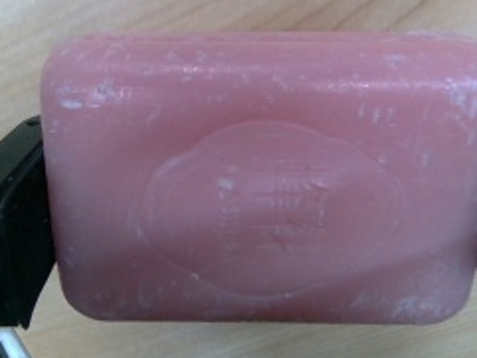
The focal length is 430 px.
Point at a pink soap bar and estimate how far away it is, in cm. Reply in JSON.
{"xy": [276, 161], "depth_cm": 6.5}
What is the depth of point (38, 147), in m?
0.08
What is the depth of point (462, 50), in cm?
6.2
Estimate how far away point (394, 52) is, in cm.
6.2
